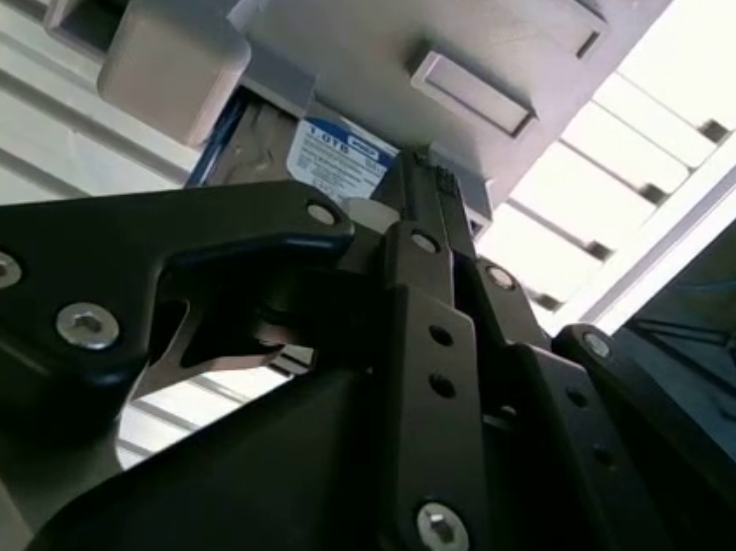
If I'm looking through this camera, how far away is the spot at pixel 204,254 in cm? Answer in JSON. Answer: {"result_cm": 9.4}
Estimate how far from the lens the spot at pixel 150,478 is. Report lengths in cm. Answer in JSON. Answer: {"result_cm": 6.6}
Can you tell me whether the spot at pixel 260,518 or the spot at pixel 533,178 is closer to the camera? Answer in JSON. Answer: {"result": "spot at pixel 260,518"}
